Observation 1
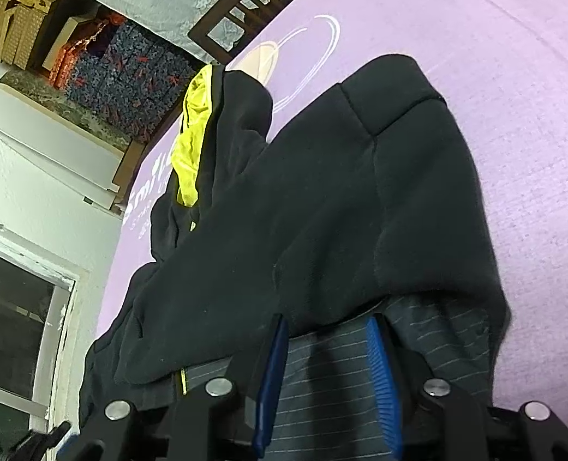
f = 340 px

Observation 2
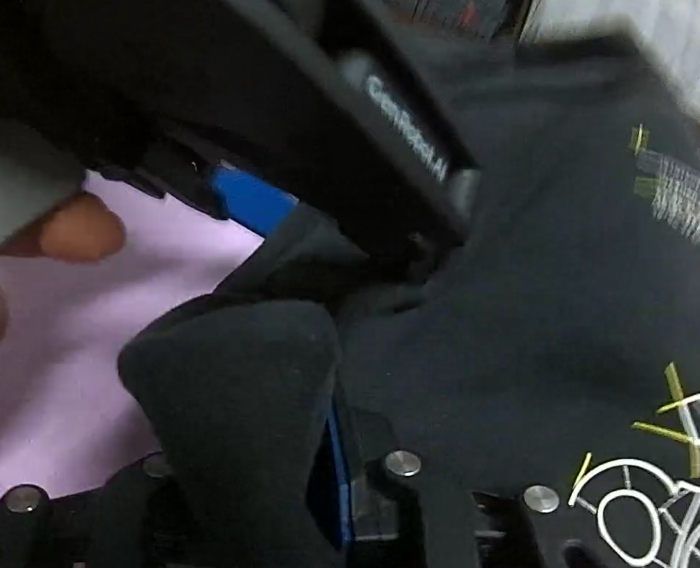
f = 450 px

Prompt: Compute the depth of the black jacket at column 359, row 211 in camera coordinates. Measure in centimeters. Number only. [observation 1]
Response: 13.6

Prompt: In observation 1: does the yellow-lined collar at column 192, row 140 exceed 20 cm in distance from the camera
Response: Yes.

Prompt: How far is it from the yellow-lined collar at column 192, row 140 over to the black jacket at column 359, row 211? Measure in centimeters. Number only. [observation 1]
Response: 27.4

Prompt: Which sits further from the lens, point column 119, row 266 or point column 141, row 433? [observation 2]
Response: point column 119, row 266

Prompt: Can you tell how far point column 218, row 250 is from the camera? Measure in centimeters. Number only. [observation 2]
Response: 23.6

